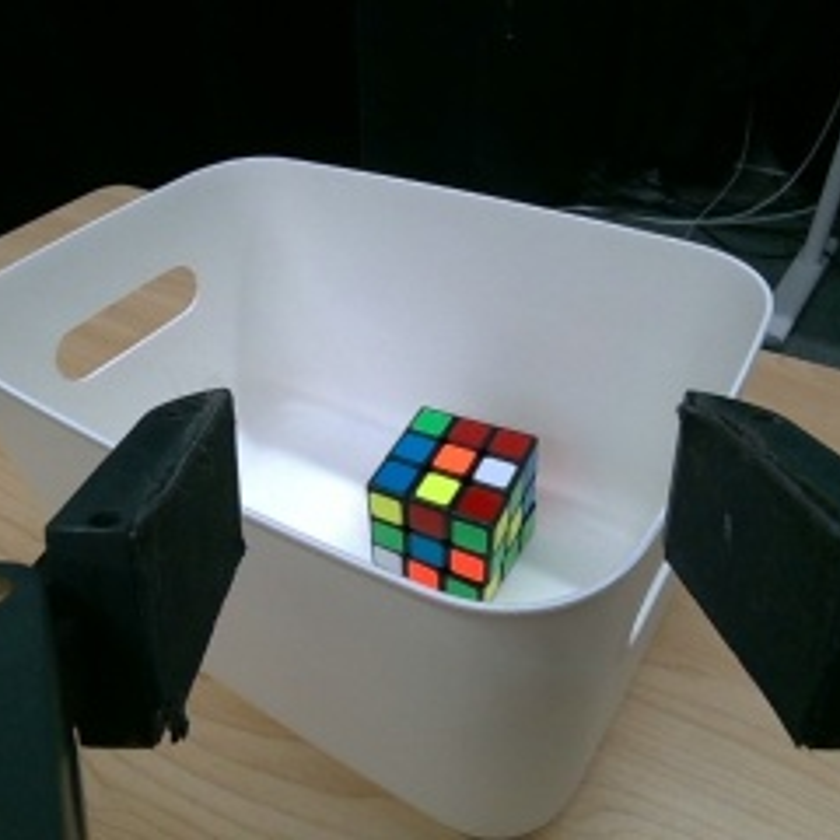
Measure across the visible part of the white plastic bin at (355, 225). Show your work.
Actual size: about 21.7 cm
Edges: (221, 676), (403, 183)
Size in pixels = sqrt((403 - 221)^2 + (676 - 183)^2) = 526 px
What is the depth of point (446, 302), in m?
0.352
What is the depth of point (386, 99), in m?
1.566
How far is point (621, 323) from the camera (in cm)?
30.6
